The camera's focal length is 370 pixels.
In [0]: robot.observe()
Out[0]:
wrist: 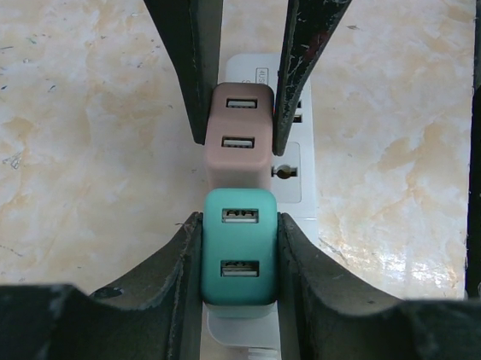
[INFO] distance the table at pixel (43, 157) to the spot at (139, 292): 18.5cm
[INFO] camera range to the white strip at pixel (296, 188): 20.1cm
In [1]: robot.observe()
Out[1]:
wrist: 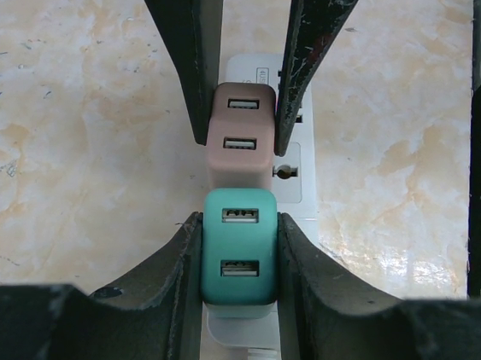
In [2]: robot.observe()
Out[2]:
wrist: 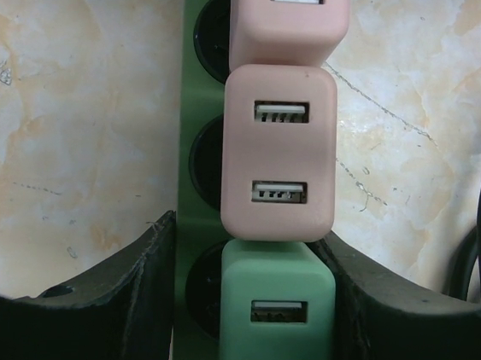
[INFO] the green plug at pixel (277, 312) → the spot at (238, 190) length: 2.8cm
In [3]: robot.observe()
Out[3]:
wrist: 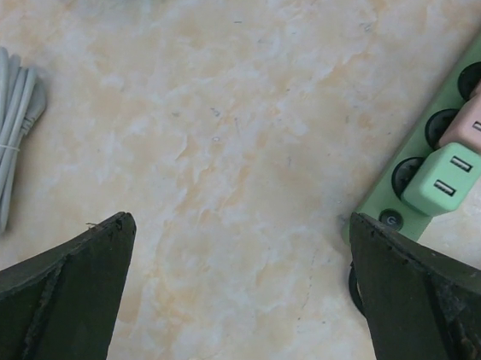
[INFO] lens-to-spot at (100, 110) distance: 35.8cm
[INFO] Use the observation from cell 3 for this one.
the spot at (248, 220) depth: 31.6cm
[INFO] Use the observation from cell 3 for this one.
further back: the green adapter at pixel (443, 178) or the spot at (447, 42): the spot at (447, 42)
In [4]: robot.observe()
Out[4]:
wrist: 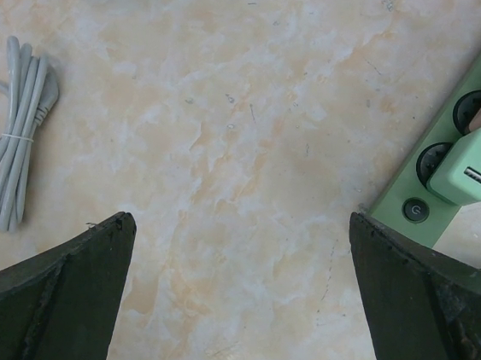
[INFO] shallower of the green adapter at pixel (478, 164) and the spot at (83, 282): the spot at (83, 282)
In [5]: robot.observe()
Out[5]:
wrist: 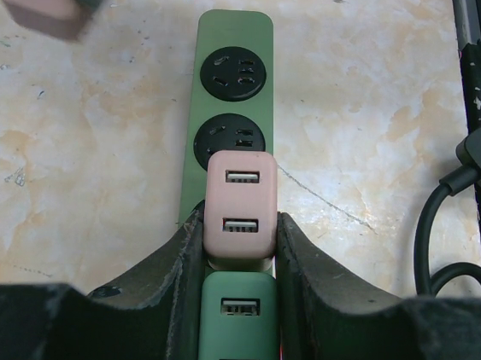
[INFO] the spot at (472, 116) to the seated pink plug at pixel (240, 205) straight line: 19.2cm
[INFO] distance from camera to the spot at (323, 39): 25.4cm
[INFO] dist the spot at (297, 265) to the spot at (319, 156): 13.7cm
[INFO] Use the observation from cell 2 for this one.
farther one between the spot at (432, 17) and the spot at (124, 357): the spot at (432, 17)
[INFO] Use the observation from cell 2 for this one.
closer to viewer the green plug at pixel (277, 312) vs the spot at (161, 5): the green plug at pixel (277, 312)
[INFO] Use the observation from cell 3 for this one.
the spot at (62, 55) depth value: 37.6cm
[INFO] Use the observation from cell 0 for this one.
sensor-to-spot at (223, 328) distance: 16.7cm
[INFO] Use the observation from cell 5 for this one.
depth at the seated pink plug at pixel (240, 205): 12.8cm
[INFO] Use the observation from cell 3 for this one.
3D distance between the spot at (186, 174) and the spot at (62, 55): 18.8cm
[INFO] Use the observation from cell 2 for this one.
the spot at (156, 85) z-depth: 17.1cm
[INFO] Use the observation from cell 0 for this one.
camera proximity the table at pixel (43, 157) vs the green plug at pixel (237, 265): the green plug
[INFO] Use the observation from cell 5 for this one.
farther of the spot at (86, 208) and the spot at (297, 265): the spot at (86, 208)
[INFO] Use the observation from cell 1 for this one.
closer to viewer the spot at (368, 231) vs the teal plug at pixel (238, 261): the teal plug at pixel (238, 261)
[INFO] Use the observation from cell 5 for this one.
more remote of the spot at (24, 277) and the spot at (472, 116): the spot at (472, 116)
